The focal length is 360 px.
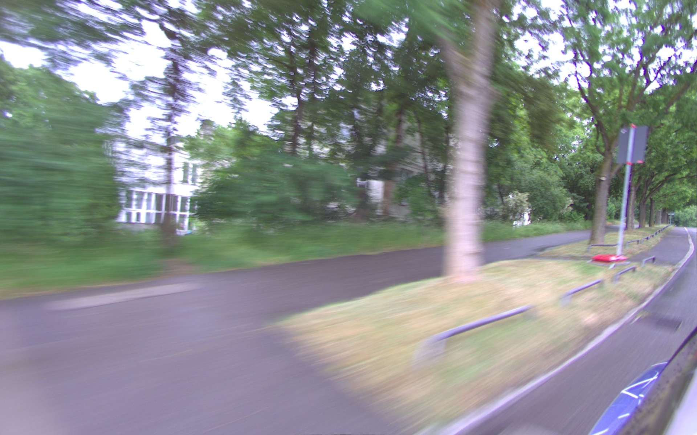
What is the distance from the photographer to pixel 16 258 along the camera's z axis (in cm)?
540

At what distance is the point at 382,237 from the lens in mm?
11131

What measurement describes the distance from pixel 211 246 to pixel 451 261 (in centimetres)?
482

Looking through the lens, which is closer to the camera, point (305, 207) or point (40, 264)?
point (40, 264)

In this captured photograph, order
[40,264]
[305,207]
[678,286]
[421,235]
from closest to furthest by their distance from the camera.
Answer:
[40,264] → [678,286] → [305,207] → [421,235]

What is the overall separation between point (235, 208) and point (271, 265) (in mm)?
4162

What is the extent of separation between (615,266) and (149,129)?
12.9 m

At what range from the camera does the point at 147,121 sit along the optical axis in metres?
10.5

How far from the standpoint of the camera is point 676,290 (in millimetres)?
7261

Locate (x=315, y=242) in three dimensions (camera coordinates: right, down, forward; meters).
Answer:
(-0.75, 0.73, 9.45)

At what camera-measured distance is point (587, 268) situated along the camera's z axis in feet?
26.2

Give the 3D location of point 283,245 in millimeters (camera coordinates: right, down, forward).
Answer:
(-1493, 760, 8886)

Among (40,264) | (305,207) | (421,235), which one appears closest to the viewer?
(40,264)

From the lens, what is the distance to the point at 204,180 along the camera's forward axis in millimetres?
11554

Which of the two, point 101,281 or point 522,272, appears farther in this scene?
point 522,272

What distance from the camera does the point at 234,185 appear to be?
33.2ft

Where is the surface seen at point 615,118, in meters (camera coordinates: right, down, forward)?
(9.69, -3.25, 12.84)

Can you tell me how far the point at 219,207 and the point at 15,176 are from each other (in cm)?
707

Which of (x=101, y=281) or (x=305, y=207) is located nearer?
(x=101, y=281)

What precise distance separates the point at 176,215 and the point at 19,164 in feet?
15.2

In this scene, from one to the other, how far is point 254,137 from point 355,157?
7.20 meters

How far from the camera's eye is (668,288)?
24.3ft

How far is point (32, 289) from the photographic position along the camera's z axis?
513cm
